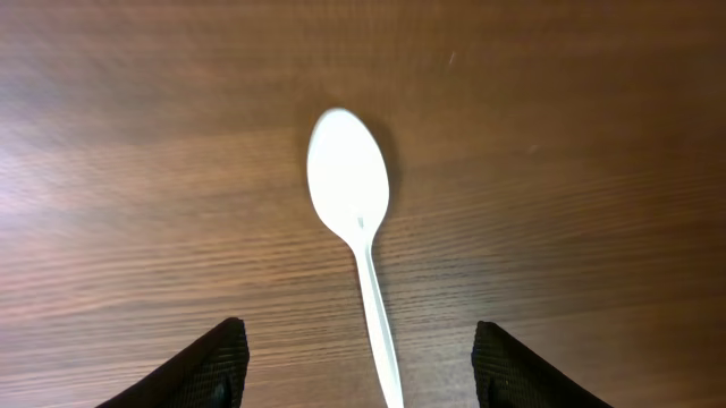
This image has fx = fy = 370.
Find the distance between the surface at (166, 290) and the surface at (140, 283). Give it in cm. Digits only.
1.3
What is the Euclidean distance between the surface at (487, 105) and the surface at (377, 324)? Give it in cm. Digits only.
12.8
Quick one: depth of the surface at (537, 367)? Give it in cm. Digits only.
6.7
